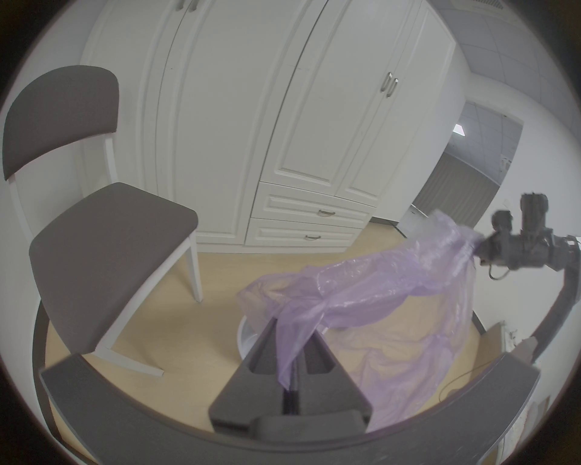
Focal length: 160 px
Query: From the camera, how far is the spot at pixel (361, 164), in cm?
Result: Somewhere near 70.0 centimetres.
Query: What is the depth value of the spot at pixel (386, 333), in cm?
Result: Looks like 72.7 centimetres.
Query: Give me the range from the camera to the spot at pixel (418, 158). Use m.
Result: About 1.521 metres from the camera.
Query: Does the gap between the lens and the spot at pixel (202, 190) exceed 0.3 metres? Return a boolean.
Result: true
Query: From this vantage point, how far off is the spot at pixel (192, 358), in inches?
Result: 15.9 inches or so.
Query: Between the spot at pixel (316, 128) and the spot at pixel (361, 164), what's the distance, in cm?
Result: Around 31.2 centimetres, point to point.
